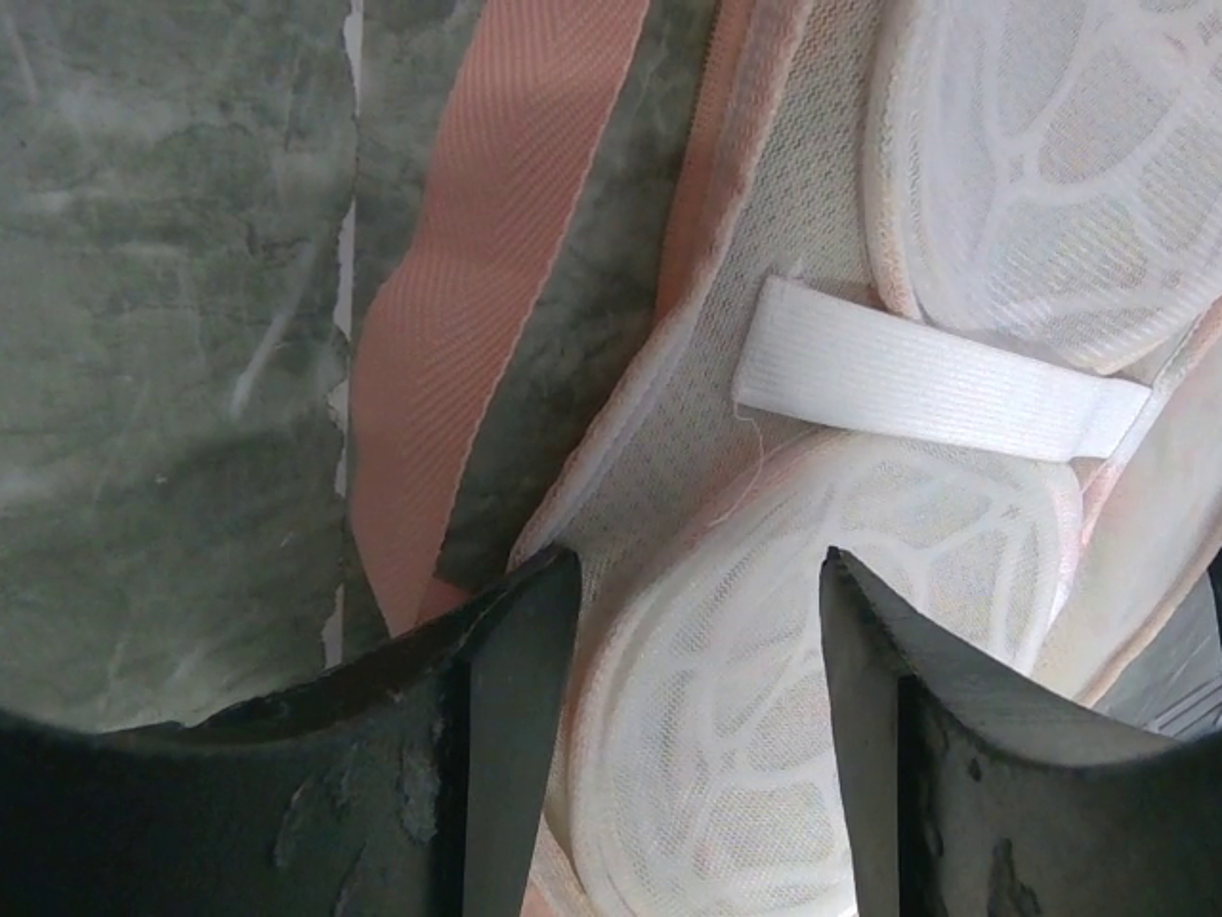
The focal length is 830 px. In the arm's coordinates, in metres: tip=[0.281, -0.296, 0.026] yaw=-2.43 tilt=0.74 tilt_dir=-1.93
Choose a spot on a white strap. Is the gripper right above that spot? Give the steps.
White strap: pixel (848, 367)
Going straight down, the gripper lands at: (682, 553)
Gap right in the picture ≈ 0.038 m
Gap up in the picture ≈ 0.027 m
Picture right, in the arm's axes = (cos(yaw), sin(yaw)) = (cos(-2.43), sin(-2.43)) = (-0.757, -0.653)
Picture up, in the arm's axes = (-sin(yaw), cos(yaw)) = (0.653, -0.757)
Move = gap right · picture right + gap up · picture up = 0.038 · (-0.757, -0.653) + 0.027 · (0.653, -0.757) = (-0.011, -0.045) m
New position = tip + move = (0.281, -0.296) + (-0.011, -0.045) = (0.270, -0.341) m
Length of the move = √((-0.011)² + (-0.045)²) = 0.046 m
Lined up (within 0.02 m)? 0.046 ≥ 0.02, so no
